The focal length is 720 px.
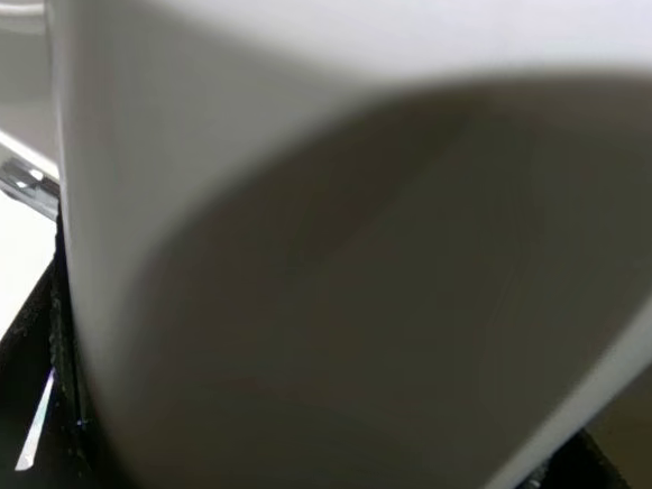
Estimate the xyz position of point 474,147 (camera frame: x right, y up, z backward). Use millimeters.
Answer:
(9, 6, -47)

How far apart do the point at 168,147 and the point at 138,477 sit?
0.04 m

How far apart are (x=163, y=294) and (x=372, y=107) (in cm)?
2.3

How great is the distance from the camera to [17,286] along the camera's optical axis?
0.39m

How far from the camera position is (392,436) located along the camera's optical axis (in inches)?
2.50

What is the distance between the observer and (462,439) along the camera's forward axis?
0.211 feet

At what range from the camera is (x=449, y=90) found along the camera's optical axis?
0.05m

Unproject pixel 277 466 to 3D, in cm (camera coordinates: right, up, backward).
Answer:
(-0.5, -2.1, -6.6)

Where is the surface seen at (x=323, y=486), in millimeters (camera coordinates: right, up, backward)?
(0, -23, -68)

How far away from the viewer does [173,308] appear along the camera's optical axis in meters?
0.06

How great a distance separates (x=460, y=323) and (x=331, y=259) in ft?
0.04

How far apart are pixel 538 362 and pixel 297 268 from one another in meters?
0.02

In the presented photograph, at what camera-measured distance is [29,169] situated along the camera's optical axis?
0.40 metres

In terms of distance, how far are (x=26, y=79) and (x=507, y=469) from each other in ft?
1.13

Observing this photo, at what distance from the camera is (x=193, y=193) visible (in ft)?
0.17

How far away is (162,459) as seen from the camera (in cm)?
7.0

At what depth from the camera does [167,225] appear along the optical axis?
0.05m
